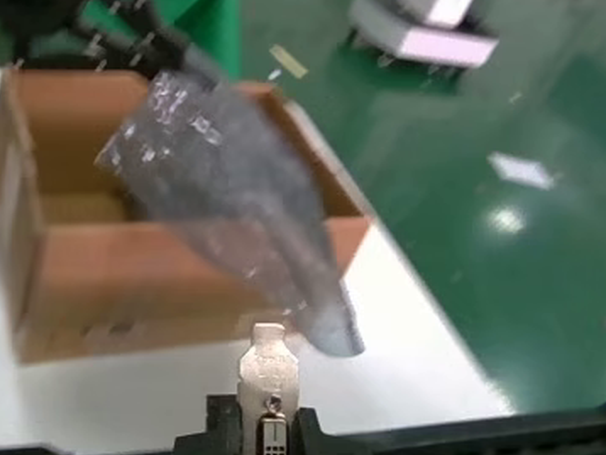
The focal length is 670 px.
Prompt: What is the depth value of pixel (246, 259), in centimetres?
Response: Close to 36.1 cm.

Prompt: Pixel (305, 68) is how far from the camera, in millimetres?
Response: 3061 mm or so.

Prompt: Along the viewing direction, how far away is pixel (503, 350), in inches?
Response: Approximately 77.8 in.

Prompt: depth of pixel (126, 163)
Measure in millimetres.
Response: Depth: 328 mm.

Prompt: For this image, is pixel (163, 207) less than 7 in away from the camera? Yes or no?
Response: no

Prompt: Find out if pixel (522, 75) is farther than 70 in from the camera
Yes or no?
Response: yes

